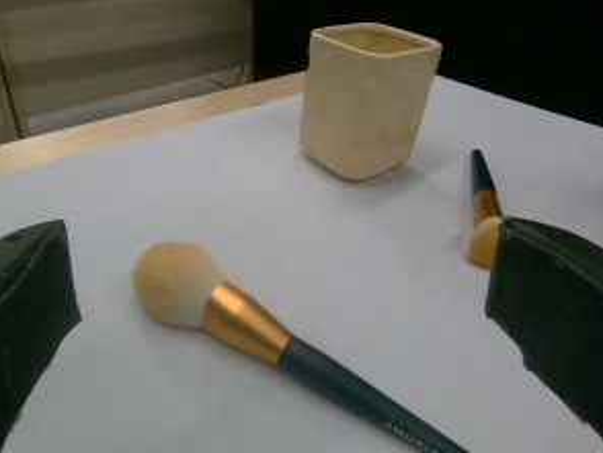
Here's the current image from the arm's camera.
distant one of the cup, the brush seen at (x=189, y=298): The cup.
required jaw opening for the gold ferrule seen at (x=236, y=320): 2.3cm.
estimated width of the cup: 9.6cm.
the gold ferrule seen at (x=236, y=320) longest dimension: 4.4cm.
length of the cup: 13.5cm.
